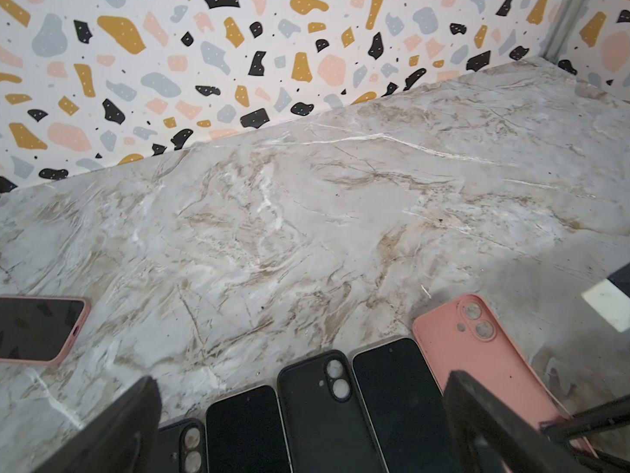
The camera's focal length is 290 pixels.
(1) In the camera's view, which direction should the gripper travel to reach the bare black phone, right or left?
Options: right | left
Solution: right
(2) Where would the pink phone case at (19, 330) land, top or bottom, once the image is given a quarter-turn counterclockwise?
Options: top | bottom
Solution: bottom
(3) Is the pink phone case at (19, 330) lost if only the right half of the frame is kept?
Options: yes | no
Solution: yes
